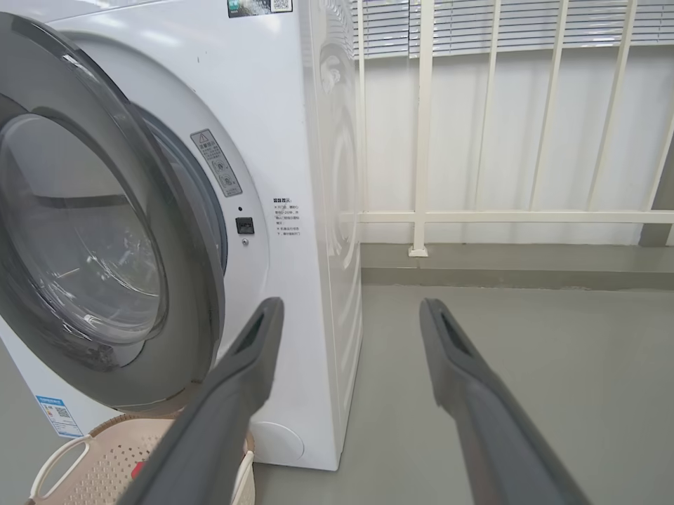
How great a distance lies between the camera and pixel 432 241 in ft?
5.093

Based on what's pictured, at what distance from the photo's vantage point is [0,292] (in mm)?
507

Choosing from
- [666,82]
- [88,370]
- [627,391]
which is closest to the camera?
[88,370]

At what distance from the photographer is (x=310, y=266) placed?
0.444 metres

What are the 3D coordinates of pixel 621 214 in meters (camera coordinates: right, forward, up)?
(1.052, 1.254, 0.140)

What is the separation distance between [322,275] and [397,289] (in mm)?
894

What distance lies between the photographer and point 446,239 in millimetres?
1530

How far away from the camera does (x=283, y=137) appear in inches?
15.51

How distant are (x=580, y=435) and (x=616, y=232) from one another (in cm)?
108.8

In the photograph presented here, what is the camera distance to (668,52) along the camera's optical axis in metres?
1.126

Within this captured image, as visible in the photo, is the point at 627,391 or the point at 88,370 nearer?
the point at 88,370

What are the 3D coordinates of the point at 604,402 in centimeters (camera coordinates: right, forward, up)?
(59.3, 71.8, -33.1)

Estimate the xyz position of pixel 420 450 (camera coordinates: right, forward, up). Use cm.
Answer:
(16.1, 63.8, -38.6)

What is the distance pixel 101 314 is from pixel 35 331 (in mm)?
114

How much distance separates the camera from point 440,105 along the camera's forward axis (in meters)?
1.342

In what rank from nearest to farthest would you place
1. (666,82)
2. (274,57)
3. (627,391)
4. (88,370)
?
1. (274,57)
2. (88,370)
3. (627,391)
4. (666,82)

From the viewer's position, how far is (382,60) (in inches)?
51.86

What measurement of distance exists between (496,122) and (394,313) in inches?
32.01

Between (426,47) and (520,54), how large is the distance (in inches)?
14.48

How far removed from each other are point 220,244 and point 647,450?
0.845 meters

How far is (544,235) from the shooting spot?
144.1 centimetres

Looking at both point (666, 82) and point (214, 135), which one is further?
point (666, 82)
